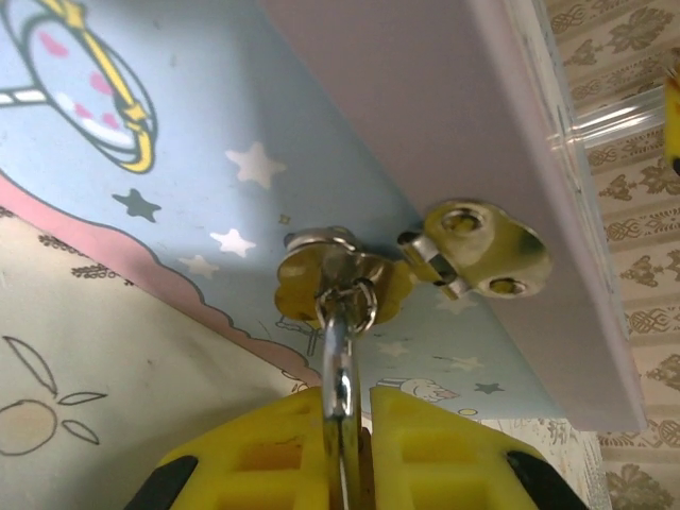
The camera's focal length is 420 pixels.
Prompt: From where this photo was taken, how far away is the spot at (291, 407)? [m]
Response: 0.080 m

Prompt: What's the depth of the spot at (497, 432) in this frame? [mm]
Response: 68 mm

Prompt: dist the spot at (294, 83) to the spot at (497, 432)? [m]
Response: 0.062 m

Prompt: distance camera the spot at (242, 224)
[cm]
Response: 6.5 cm

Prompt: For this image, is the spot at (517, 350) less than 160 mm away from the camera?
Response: yes

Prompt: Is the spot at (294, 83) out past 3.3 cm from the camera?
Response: yes

